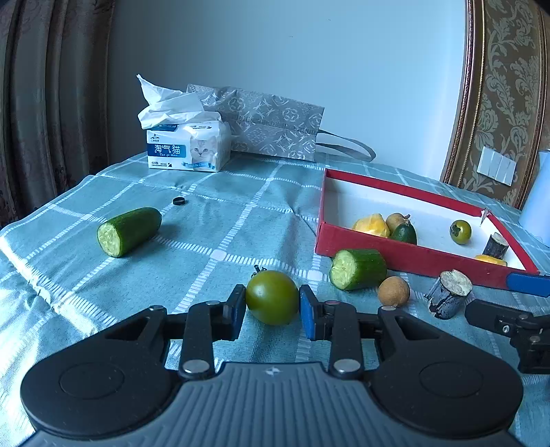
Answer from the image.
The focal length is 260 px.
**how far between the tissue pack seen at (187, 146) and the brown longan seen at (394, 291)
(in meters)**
0.355 meters

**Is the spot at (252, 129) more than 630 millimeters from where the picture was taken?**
no

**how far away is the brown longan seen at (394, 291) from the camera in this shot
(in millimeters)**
181 millimeters

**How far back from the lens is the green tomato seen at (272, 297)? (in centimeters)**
14.2 centimeters

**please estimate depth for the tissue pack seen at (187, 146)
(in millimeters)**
382 millimeters

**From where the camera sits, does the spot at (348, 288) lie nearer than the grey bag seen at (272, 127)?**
yes

